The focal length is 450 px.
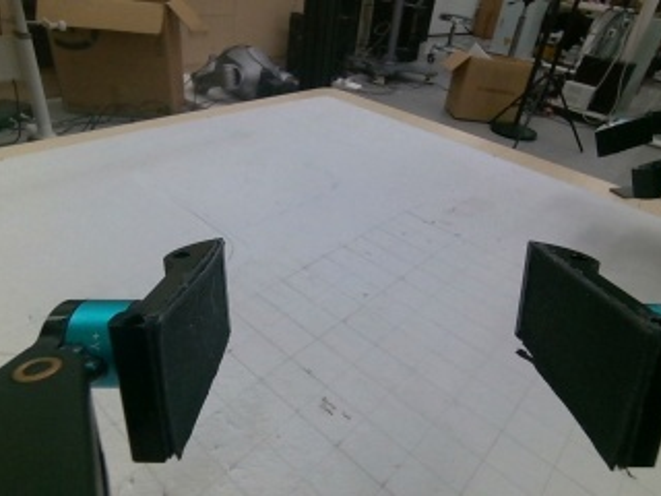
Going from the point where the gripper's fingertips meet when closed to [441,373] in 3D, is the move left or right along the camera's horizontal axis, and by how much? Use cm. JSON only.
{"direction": "right", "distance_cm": 4.6}

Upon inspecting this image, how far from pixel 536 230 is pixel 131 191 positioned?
32.3cm

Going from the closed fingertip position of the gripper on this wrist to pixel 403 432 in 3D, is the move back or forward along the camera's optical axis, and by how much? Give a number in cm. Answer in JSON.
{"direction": "forward", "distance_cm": 8.1}

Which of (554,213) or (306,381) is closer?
(306,381)

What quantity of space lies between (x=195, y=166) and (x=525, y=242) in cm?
28.0

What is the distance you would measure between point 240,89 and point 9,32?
3.505ft

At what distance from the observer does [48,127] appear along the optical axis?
68.81 inches

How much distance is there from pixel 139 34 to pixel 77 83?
394mm

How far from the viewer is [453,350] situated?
0.240 meters

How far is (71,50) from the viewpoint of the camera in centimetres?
200.8

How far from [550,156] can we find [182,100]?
6.443 ft

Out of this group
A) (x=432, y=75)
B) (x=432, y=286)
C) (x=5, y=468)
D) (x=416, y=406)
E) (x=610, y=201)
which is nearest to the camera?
(x=5, y=468)

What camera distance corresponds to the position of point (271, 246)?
0.987 feet

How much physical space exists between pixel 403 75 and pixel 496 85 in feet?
3.740

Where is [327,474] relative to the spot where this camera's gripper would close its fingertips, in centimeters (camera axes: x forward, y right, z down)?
(6.2, -1.1, 8.2)

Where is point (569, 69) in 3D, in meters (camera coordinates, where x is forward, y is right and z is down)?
(2.942, 1.577, -1.181)

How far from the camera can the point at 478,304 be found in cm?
27.5

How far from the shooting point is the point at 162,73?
2120 mm

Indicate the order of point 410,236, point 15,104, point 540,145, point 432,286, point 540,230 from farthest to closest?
point 540,145 > point 15,104 > point 540,230 > point 410,236 > point 432,286

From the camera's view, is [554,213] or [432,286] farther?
[554,213]

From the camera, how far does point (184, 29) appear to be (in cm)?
256.0

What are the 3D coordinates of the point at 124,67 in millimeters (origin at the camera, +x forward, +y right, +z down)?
(2079, -958, -842)

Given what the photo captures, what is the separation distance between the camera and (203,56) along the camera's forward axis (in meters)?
2.713

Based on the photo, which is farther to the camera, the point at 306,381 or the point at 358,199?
the point at 358,199

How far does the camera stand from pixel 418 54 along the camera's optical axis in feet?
12.840

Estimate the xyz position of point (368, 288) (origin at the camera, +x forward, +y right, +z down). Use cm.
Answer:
(27.6, 2.3, 2.5)

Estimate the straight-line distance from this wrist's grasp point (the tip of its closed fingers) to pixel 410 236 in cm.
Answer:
22.6
